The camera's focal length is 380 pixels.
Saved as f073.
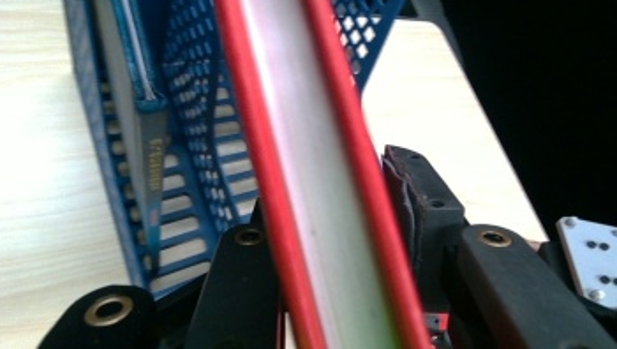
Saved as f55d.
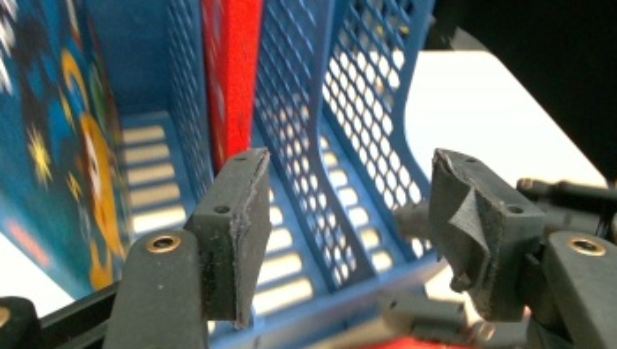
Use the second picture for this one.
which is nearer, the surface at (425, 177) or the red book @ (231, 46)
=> That would be the red book @ (231, 46).
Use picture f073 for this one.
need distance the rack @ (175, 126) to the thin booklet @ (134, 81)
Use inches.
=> It's about 13.0 inches.
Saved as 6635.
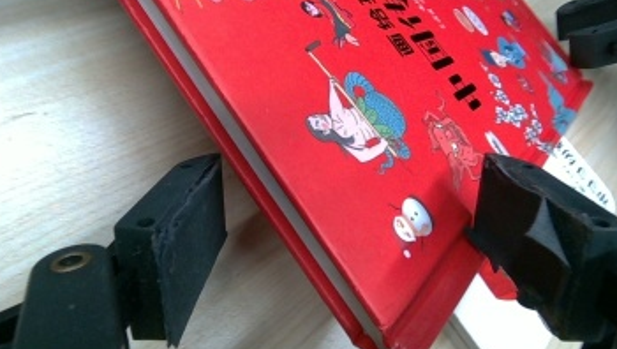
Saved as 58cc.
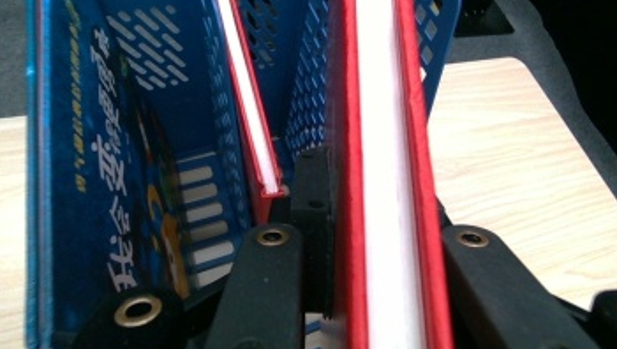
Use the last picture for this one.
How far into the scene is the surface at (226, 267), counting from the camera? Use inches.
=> 16.3 inches, roughly.
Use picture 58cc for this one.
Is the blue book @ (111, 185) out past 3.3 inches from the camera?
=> yep
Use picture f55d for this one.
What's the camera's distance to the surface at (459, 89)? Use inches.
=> Its depth is about 21.4 inches.
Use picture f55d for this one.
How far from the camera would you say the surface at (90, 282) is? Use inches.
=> Roughly 6.2 inches.
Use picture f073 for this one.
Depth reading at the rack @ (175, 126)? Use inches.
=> Approximately 16.5 inches.
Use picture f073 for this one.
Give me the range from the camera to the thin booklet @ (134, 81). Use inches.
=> I'd estimate 4.2 inches.
